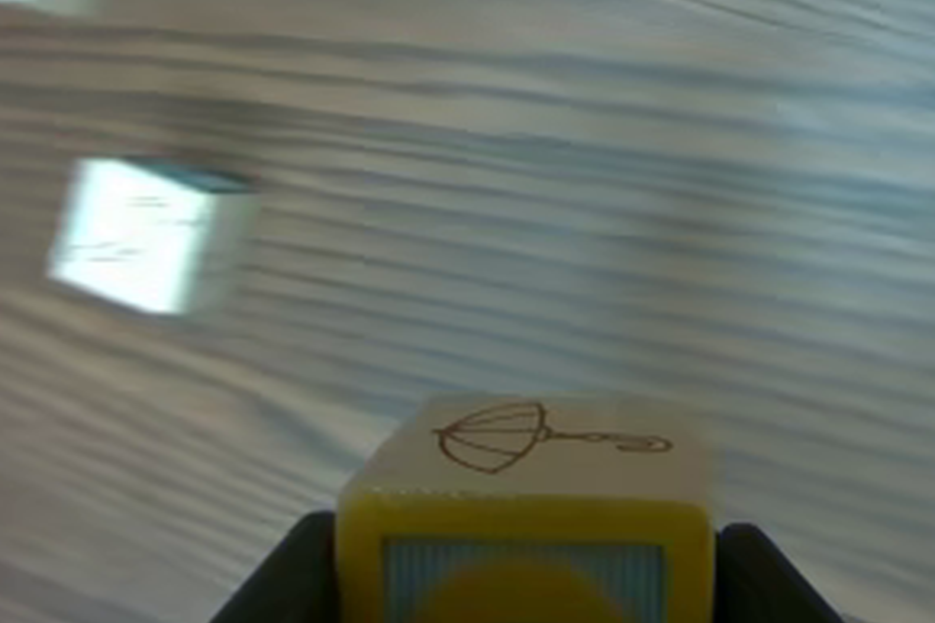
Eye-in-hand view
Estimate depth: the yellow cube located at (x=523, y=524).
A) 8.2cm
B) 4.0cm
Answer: A)
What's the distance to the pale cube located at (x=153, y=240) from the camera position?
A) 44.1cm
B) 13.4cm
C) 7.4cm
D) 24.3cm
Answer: D)
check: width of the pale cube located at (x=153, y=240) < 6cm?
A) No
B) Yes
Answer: B)
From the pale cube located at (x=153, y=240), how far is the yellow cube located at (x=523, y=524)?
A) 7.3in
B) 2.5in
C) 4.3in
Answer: A)
